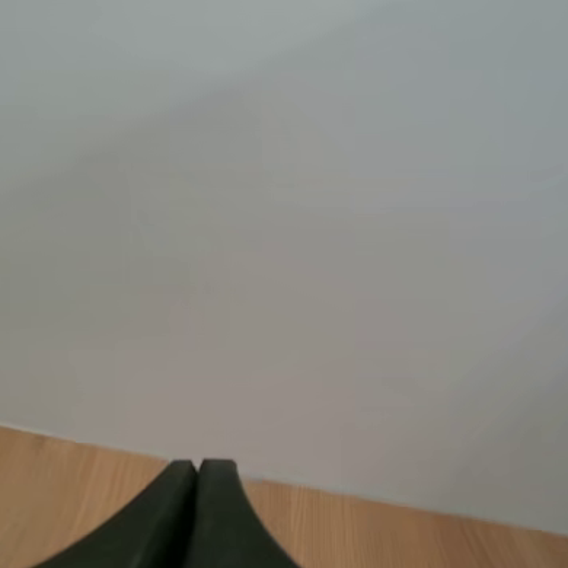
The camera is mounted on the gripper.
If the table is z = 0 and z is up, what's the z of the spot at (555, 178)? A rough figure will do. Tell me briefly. The spot at (555, 178) is 29 cm above the table.
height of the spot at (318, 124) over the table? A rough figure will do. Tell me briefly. The spot at (318, 124) is 29 cm above the table.
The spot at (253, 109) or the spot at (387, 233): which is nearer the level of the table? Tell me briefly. Of the spot at (253, 109) and the spot at (387, 233), the spot at (387, 233) is lower.
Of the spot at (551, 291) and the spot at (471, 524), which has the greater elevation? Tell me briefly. Of the spot at (551, 291) and the spot at (471, 524), the spot at (551, 291) is higher.
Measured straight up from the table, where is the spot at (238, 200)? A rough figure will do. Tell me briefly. The spot at (238, 200) is 23 cm above the table.
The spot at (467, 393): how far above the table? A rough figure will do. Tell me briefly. Measured up from the table, the spot at (467, 393) is at 12 cm.
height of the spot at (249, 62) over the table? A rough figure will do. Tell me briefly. Measured up from the table, the spot at (249, 62) is at 31 cm.
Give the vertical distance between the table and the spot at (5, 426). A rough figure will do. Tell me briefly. The spot at (5, 426) is 0 cm above the table.
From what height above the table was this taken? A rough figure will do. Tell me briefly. The camera is 34 cm above the table.
